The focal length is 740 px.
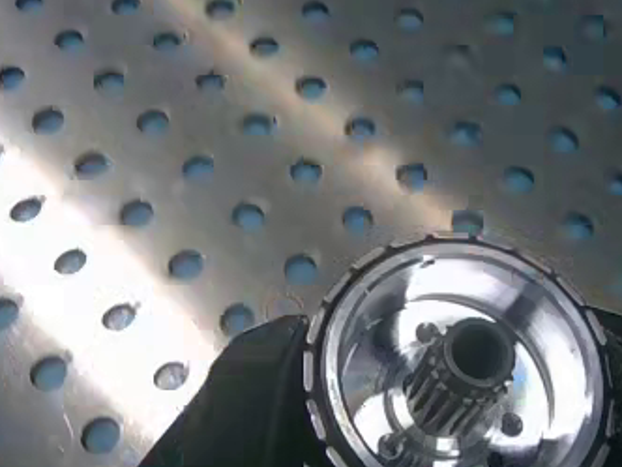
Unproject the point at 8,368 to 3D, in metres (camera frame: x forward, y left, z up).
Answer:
(0.148, 0.059, -0.027)

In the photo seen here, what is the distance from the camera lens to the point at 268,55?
0.19 meters

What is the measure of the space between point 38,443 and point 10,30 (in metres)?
0.11

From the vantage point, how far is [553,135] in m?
0.18

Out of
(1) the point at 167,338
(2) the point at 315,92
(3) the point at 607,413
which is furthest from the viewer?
(2) the point at 315,92

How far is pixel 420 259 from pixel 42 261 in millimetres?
97

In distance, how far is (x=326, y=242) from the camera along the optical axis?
162 millimetres

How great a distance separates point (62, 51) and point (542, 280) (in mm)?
144

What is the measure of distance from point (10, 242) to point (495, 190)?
0.352ft

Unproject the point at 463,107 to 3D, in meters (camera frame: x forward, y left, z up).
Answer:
(0.180, -0.037, 0.030)

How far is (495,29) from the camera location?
0.19 meters

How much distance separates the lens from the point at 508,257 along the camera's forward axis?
9.1cm

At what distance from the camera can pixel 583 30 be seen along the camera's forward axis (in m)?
0.19

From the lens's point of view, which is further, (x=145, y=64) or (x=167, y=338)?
(x=145, y=64)

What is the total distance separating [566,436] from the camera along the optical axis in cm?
8.1

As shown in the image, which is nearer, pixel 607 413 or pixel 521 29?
pixel 607 413

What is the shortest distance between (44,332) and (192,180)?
0.04 m

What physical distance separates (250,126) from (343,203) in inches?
1.19

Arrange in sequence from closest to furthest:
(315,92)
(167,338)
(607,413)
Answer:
(607,413) < (167,338) < (315,92)

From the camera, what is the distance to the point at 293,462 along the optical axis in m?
0.08

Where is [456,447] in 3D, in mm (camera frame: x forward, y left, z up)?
(83, -17, -24)

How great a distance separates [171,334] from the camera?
0.15 meters
